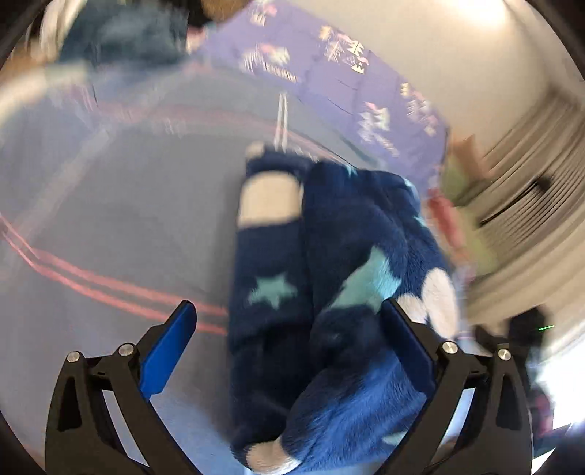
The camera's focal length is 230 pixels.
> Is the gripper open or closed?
The gripper is open, with its two fingers spread apart.
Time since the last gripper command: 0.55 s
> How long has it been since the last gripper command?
It has been 0.55 s since the last gripper command.
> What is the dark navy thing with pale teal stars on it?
It is a crumpled piece of patterned fabric, possibly a garment.
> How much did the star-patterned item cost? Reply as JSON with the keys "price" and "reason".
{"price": null, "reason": "The price can't be told from the photo."}
> depth of the grey-blue bedsheet at (121,204)
A rough figure will do.
About 19 centimetres
